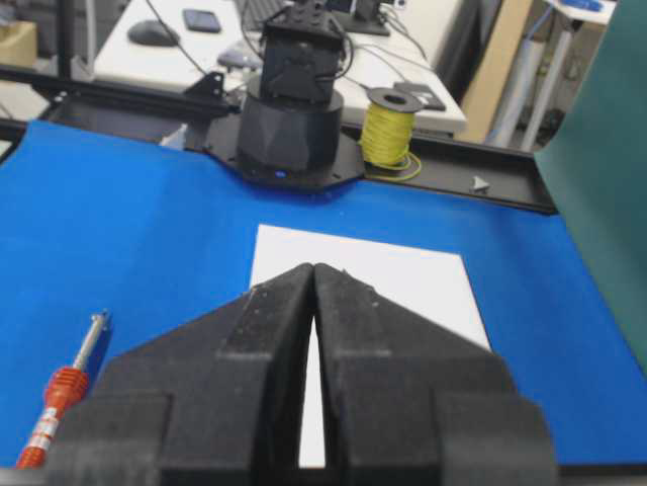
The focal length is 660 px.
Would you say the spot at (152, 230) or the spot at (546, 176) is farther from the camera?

The spot at (546, 176).

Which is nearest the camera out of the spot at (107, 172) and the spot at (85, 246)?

The spot at (85, 246).

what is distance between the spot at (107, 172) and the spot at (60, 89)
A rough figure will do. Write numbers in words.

Twenty-four centimetres.

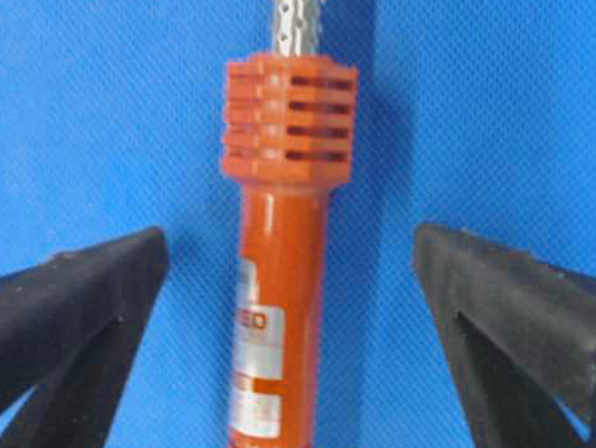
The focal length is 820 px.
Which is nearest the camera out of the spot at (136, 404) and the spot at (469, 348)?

The spot at (469, 348).

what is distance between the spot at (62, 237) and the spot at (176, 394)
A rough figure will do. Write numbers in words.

Four centimetres.

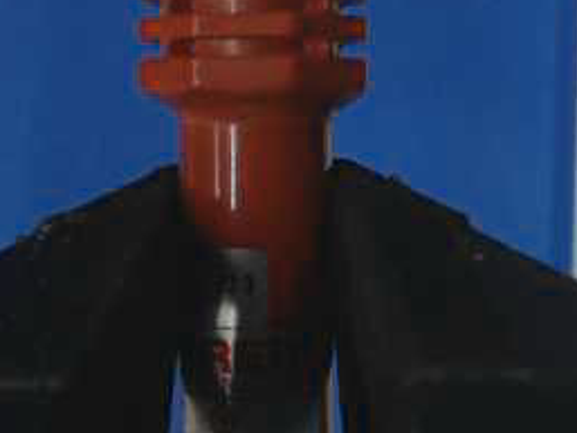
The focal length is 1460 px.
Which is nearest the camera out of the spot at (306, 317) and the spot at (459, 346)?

The spot at (459, 346).

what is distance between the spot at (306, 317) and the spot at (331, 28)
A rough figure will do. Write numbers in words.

Three centimetres.

